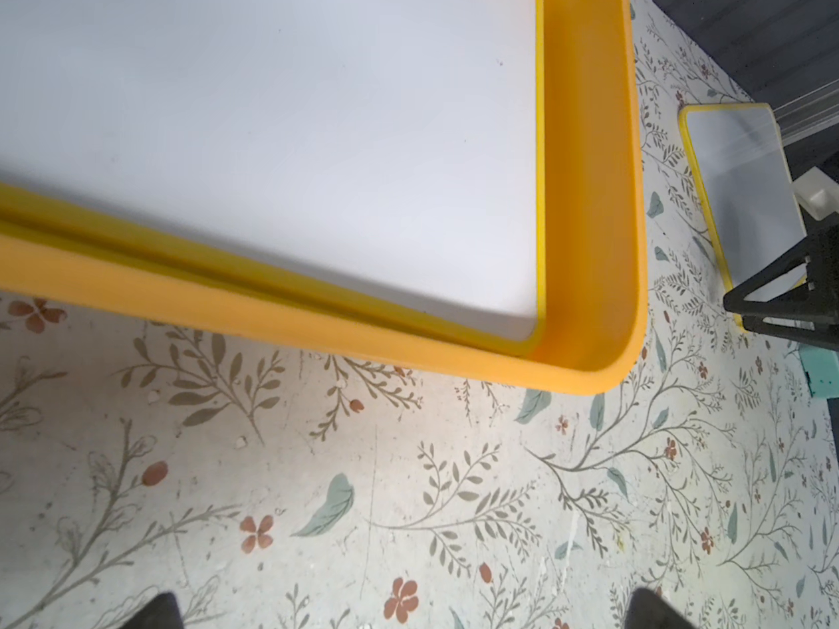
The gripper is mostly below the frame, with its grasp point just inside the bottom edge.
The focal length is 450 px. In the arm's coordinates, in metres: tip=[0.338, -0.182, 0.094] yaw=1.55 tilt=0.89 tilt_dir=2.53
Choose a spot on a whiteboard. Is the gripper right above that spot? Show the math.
Whiteboard: pixel (288, 112)
Where the gripper would land: (273, 557)
Offset right in the picture ≈ -0.019 m (measured in the arm's xy plane; from this camera angle, the point appears right of the landing spot)
Offset up in the picture ≈ 0.134 m
Picture right, in the arm's axes = (cos(yaw), sin(yaw)) = (cos(1.55), sin(1.55)) = (0.021, 1.000)
Picture up, in the arm's axes = (-sin(yaw), cos(yaw)) = (-1.000, 0.021)
Move = offset right × picture right + offset up × picture up = -0.019 × (0.021, 1.000) + 0.134 × (-1.000, 0.021) = (-0.134, -0.016) m
New position = tip + move = (0.338, -0.182) + (-0.134, -0.016) = (0.204, -0.198) m
Length of the move = √((-0.134)² + (-0.016)²) = 0.135 m
Lined up (within 0.02 m)? 0.135 ≥ 0.02, so no
